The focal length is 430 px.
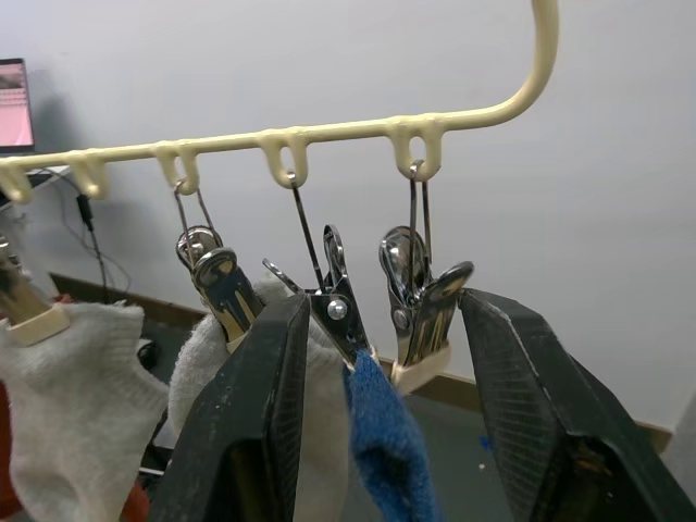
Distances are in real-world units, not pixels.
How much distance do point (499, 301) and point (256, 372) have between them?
2.01 inches

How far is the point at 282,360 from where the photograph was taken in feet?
0.239

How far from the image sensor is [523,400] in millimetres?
70

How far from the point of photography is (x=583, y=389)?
6.5cm

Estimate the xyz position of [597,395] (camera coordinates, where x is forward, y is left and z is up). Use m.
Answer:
(0.065, -0.037, -0.020)

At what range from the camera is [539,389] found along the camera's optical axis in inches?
2.58

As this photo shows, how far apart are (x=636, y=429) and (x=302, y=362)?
0.190ft

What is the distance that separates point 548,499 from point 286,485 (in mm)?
41

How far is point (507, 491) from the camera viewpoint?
0.075 metres

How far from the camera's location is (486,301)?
0.297ft

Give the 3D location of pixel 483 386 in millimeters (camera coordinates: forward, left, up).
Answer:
(91, -28, -27)

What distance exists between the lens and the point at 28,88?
0.900m

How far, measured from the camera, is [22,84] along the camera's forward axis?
89.3cm

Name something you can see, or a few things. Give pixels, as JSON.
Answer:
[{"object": "clip", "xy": [419, 306]}]
